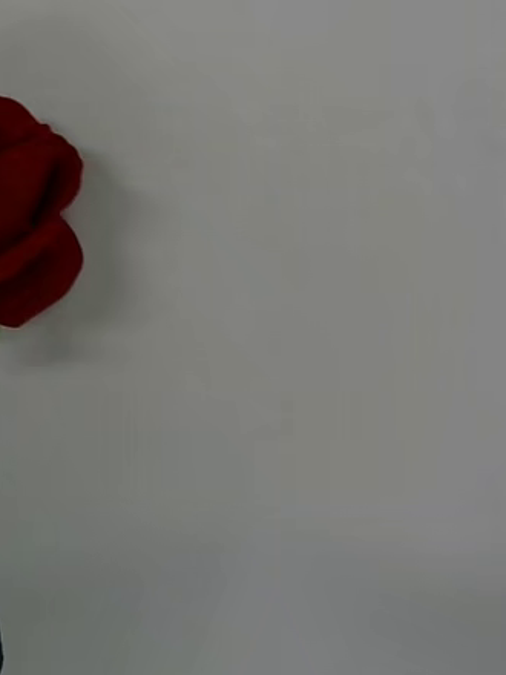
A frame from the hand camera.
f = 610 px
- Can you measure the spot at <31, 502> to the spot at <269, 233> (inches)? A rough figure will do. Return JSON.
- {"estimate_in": 6}
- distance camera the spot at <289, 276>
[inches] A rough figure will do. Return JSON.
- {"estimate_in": 9}
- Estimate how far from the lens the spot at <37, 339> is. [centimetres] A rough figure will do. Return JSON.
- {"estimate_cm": 26}
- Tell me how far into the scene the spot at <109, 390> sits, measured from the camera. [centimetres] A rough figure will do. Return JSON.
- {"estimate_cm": 26}
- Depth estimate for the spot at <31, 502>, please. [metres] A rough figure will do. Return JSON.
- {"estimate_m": 0.27}
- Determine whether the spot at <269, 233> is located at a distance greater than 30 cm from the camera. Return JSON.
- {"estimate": false}
